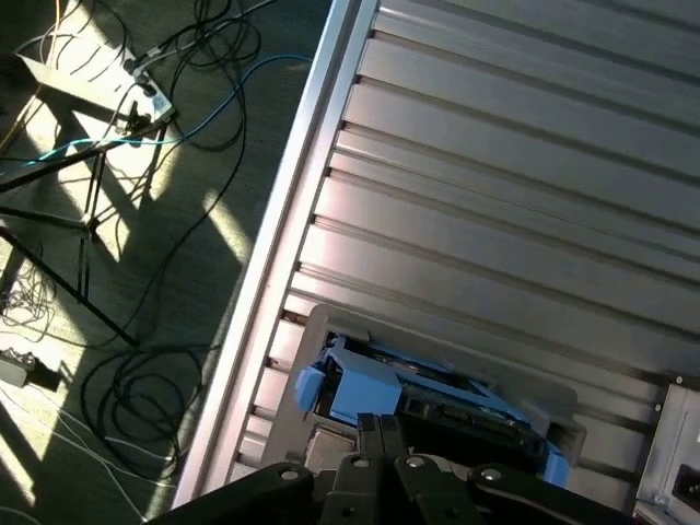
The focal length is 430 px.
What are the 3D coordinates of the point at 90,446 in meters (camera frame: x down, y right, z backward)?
(0.498, -0.725, -1.194)

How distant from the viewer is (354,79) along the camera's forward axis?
0.35m

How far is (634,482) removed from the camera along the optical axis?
0.33m

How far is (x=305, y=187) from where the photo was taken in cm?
34.8

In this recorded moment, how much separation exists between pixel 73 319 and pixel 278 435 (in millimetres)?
1127

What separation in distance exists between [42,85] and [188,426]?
1.03 m

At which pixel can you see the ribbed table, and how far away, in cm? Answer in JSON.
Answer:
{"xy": [525, 165], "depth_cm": 34.6}

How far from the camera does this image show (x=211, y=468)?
13.58 inches

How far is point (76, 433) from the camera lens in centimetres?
119.6

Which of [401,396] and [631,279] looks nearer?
[401,396]

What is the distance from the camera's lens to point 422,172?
348 mm

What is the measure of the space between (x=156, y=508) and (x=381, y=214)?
1.23 m

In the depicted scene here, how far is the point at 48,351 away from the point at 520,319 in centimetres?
132.0

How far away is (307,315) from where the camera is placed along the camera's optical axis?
0.35m

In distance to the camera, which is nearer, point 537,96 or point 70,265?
point 537,96

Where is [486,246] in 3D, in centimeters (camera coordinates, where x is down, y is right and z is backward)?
(-1.7, 10.9, -34.5)

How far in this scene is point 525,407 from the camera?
326 millimetres

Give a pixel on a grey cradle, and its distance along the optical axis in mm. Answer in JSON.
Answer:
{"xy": [328, 322], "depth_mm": 331}

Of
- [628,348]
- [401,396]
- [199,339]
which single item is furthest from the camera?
[199,339]
